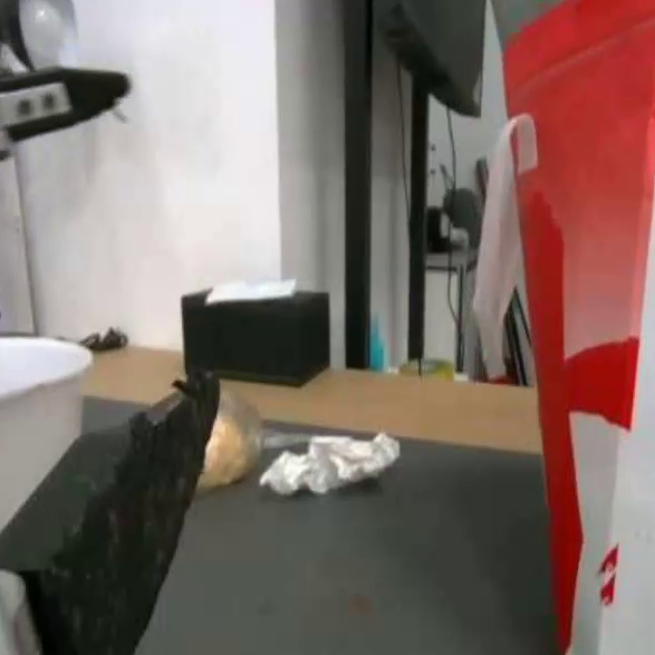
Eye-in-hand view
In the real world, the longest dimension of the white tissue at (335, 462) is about 11.9 cm.
